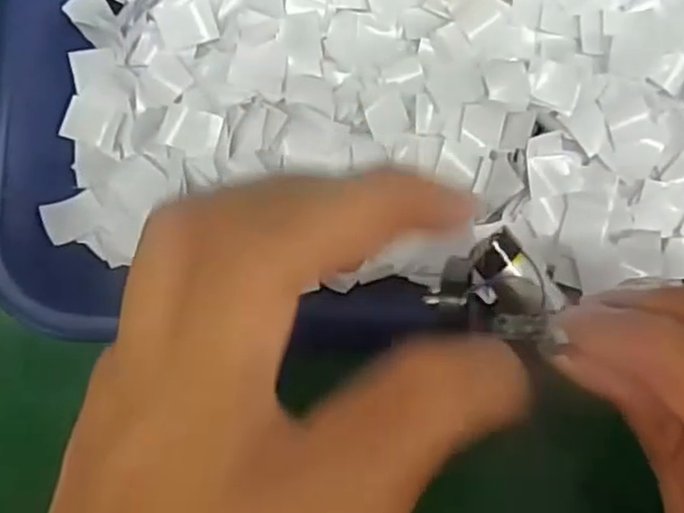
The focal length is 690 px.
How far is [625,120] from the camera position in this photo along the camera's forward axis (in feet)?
0.788

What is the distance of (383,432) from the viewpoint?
127mm

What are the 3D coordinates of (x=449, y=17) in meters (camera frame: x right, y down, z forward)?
(0.040, -0.089, 0.244)

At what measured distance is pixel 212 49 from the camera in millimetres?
251

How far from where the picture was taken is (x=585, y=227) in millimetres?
247

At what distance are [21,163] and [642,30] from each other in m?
0.225

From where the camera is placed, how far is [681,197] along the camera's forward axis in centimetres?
24.2

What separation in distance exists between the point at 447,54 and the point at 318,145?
0.058m

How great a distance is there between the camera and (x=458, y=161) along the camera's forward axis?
9.78 inches

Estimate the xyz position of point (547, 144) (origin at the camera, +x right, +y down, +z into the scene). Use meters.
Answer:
(0.075, -0.041, 0.241)

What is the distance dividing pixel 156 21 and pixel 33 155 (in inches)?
2.47

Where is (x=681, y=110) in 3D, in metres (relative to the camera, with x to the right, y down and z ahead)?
(0.127, -0.054, 0.240)

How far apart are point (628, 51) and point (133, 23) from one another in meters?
0.182

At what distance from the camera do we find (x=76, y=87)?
0.254 meters

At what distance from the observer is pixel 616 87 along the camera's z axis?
0.240 metres

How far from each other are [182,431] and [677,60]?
0.212 m

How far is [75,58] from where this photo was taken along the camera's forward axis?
254mm
